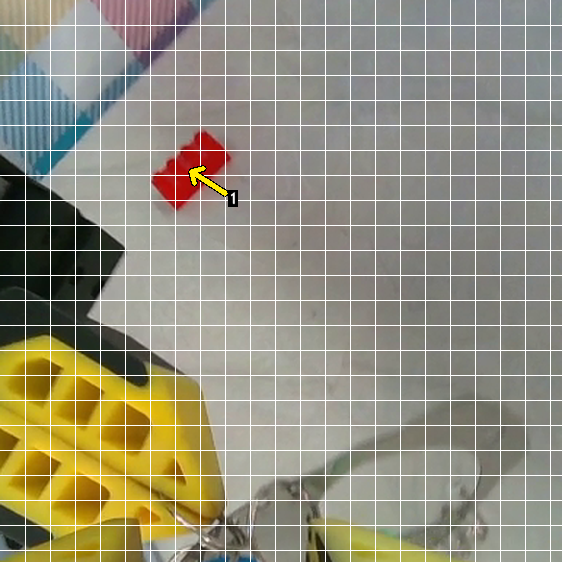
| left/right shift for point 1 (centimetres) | 2.3 to the left |
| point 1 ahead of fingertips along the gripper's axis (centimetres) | 41.5 |
